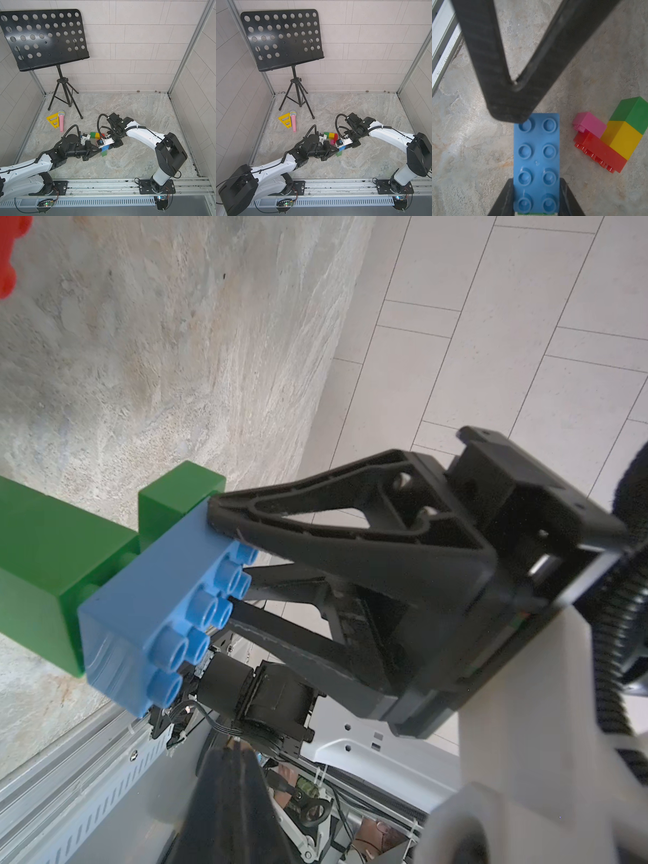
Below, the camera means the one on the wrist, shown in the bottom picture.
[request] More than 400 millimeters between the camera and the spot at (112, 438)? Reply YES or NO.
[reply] NO
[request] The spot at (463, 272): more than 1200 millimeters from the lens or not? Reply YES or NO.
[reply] NO
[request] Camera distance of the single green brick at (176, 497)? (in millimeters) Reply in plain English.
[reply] 114 millimeters or so.
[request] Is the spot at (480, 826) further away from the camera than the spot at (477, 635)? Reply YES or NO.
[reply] NO
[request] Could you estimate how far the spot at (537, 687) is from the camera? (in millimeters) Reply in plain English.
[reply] Looks like 109 millimeters.
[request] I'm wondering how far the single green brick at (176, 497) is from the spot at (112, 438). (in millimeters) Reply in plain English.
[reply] It comes to 87 millimeters.
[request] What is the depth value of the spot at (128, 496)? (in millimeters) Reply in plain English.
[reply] It's roughly 194 millimeters from the lens.
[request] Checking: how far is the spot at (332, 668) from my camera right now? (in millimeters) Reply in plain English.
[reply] 132 millimeters, roughly.
